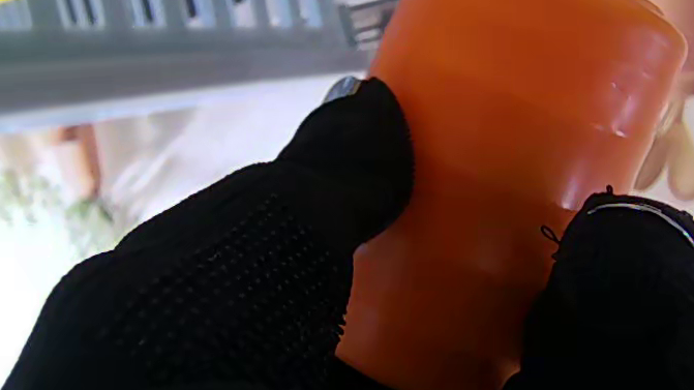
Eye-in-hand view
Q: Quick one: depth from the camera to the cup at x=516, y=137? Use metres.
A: About 0.103 m
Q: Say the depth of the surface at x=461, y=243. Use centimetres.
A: About 10.9 cm
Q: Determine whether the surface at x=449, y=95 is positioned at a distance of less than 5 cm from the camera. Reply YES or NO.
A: NO
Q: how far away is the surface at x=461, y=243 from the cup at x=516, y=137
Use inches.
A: About 0.9 in
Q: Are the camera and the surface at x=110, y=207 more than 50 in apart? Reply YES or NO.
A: NO
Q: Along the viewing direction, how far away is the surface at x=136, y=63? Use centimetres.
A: About 17.4 cm
